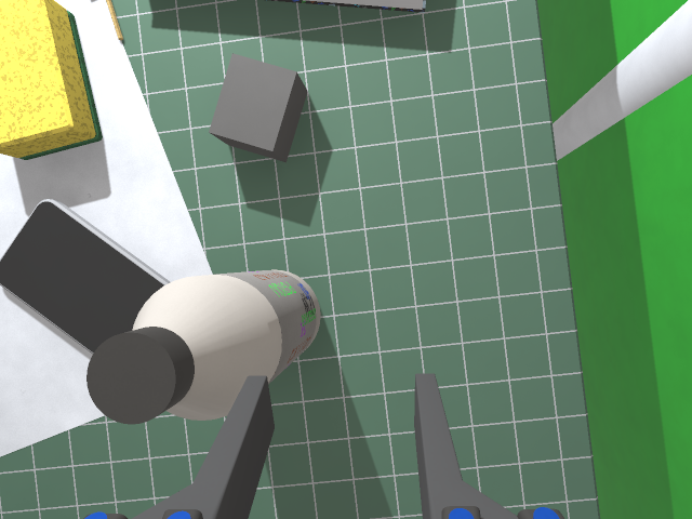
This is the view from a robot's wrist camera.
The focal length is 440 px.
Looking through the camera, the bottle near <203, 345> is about 17.0 centimeters away.
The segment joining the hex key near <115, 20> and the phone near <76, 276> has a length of 18.1 centimeters.
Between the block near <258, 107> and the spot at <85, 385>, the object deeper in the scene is the spot at <85, 385>.
